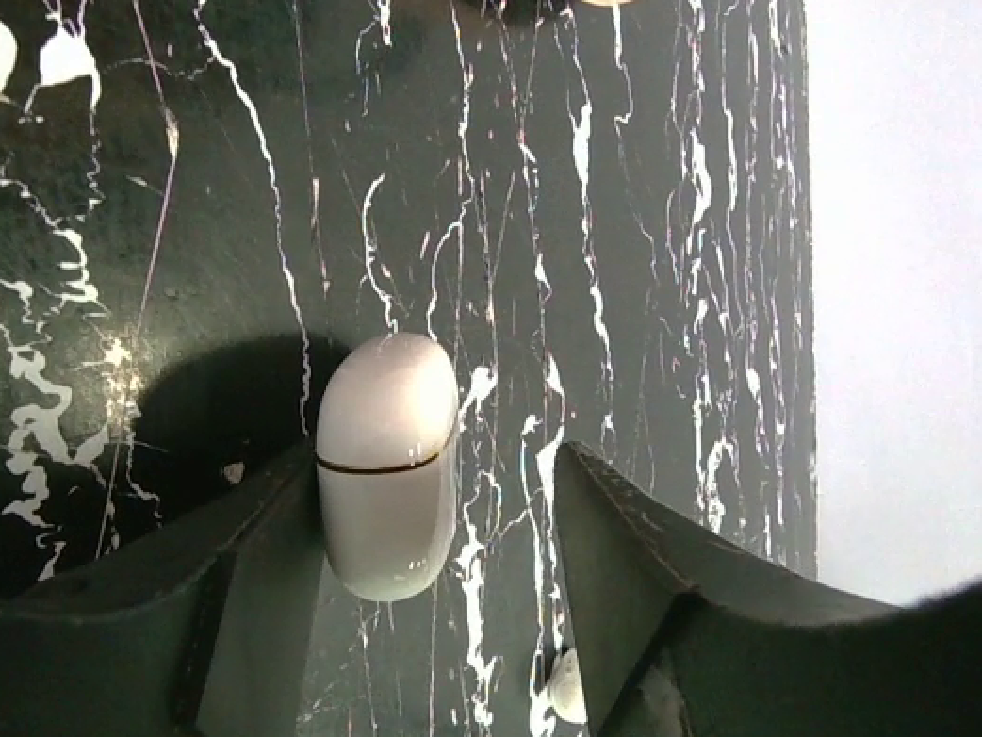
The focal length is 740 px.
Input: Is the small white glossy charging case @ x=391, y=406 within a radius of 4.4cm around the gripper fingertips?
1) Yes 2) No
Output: 1) Yes
